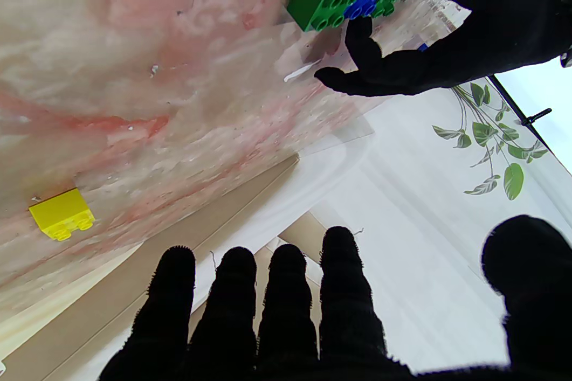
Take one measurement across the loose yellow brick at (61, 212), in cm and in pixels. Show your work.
Real size: about 3.0 cm
Edge pixels: (53, 196), (71, 232)
Size in pixels = sqrt((71 - 53)^2 + (232 - 196)^2) = 40 px
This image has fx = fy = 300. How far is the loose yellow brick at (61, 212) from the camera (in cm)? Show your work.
Distance from the camera = focal length * real size / size in pixels = 300 * 3.0 / 40 = 22.5 cm
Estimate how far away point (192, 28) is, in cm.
15.0
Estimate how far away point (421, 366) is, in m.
0.575
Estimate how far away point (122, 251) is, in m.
0.467
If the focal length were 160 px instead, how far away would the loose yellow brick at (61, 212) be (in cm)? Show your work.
Distance from the camera = focal length * real size / size in pixels = 160 * 3.0 / 40 = 12.0 cm
